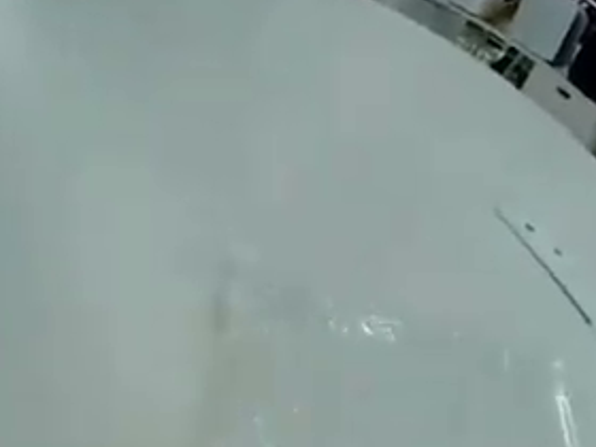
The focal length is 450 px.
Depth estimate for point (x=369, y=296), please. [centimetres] 24.7 cm
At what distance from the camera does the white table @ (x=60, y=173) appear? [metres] 0.246 m
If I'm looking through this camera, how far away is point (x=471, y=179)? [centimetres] 42.2 cm
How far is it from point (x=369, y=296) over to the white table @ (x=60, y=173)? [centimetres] 19.6 cm
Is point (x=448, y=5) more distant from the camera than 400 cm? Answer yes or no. No
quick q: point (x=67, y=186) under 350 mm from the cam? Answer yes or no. Yes
